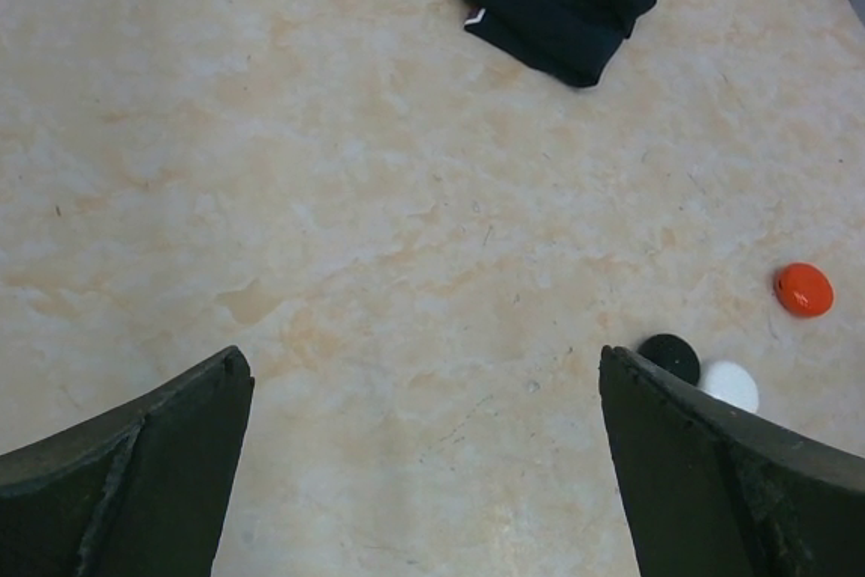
closer to camera: the orange-red puck @ [802, 290] or the black puck @ [665, 350]?
=> The black puck.
For a two-finger grasp, how wide is the orange-red puck @ [802, 290]? Give it in mm. A rough figure will do.
=> 50 mm.
